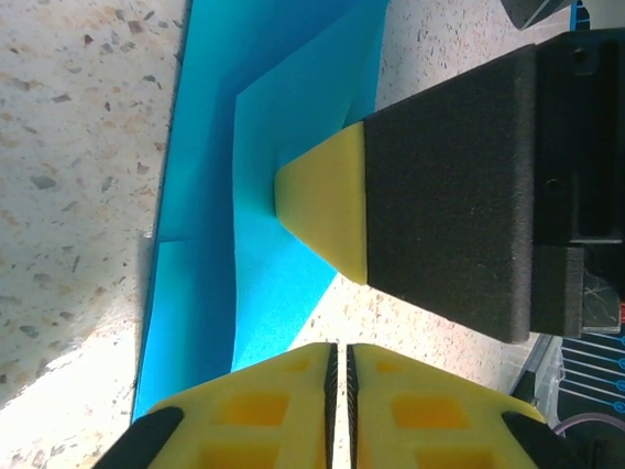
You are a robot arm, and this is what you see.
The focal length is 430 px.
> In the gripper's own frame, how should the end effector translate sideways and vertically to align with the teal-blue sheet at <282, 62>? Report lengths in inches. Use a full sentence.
The in-plane displacement from the gripper axis to the teal-blue sheet at <282, 62> amounts to 0.8 in left and 2.0 in up.
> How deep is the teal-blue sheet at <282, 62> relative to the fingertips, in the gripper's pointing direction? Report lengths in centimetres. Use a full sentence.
Counting only the direction the gripper points, the teal-blue sheet at <282, 62> is ahead of the jaw tips by 7.4 cm.
